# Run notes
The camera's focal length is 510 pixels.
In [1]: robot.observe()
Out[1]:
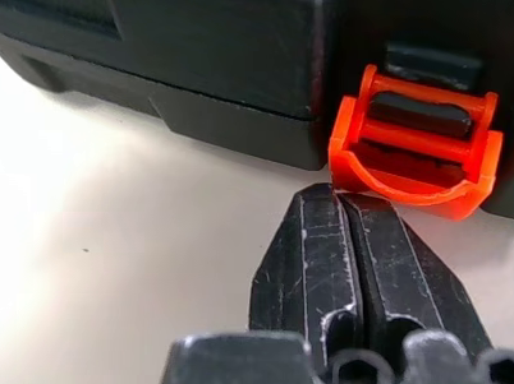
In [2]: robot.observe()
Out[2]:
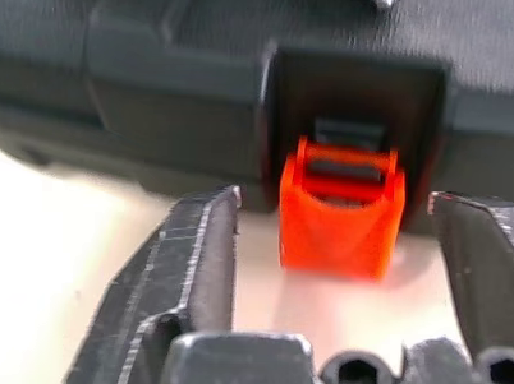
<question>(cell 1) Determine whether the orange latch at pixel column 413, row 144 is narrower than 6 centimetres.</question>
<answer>Yes</answer>
